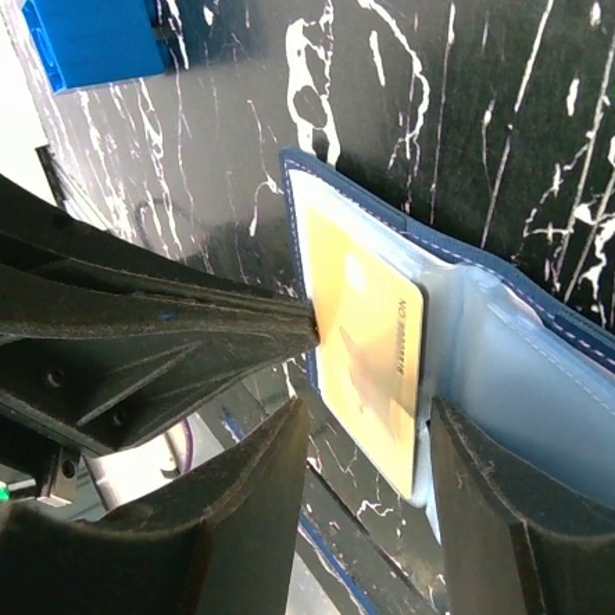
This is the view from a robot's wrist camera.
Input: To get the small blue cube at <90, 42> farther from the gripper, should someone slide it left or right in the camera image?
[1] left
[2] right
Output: 1
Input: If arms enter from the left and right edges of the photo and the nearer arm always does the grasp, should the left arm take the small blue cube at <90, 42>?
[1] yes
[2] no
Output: 1
